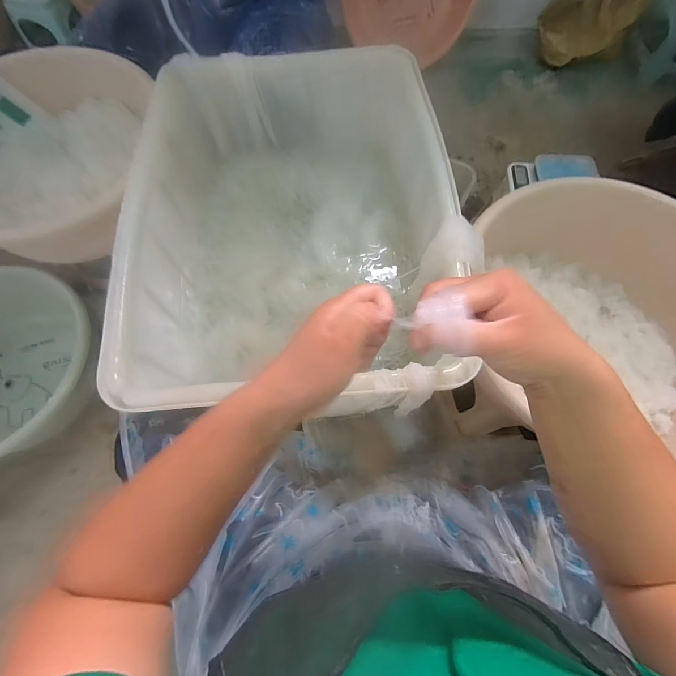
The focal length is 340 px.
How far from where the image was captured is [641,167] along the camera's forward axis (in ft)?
3.633

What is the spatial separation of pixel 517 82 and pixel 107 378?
74.31 inches

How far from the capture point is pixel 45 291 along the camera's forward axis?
3.165 feet

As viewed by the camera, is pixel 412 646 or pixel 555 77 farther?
pixel 555 77

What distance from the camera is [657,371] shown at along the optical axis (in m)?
0.611

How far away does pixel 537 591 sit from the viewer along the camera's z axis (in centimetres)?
39.7

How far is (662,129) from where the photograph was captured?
3.771ft

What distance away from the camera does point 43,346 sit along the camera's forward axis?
0.961 meters

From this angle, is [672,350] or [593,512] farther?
[672,350]

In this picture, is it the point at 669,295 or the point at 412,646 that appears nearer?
the point at 412,646

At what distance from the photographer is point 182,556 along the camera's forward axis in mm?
235

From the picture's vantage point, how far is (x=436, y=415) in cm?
82.5

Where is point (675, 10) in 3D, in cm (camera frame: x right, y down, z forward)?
(145.6, -141.2, 147.9)

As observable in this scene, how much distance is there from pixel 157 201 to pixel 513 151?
132.1cm

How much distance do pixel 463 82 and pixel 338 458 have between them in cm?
158.1

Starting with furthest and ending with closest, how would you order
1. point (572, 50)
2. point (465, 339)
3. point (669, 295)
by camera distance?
point (572, 50)
point (669, 295)
point (465, 339)

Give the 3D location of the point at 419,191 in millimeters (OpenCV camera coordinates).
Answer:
(163, -291, 683)

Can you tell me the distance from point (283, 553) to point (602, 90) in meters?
2.150

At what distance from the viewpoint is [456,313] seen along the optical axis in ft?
0.682

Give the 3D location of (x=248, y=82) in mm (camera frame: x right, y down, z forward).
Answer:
(-184, -524, 703)

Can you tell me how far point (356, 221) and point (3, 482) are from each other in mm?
1000

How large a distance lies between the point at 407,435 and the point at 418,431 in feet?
0.091

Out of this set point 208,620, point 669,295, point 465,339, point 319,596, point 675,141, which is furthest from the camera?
point 675,141
